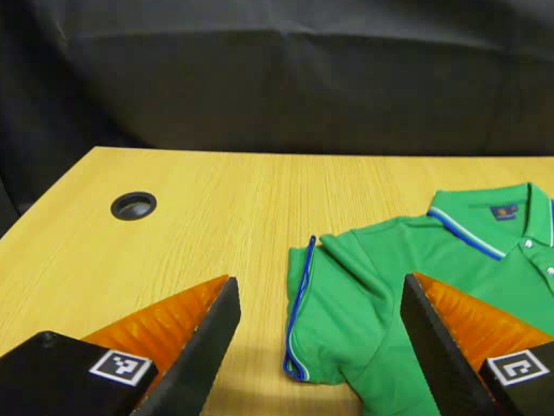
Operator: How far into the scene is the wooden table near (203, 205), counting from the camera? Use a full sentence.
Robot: The camera sees the wooden table near (203, 205) at a depth of 36.9 cm.
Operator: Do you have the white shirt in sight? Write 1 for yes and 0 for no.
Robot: 0
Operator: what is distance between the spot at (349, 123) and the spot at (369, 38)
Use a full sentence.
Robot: Between the spot at (349, 123) and the spot at (369, 38), the distance is 13.3 cm.
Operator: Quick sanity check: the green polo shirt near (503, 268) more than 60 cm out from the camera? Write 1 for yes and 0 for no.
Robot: 0
